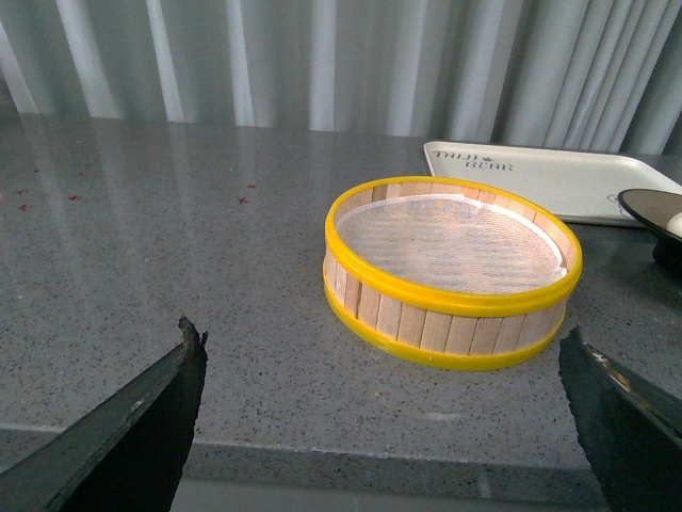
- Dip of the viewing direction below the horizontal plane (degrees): 32°
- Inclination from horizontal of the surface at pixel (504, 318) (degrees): 85°
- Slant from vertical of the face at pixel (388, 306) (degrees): 1°
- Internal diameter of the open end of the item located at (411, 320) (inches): 8.4 inches
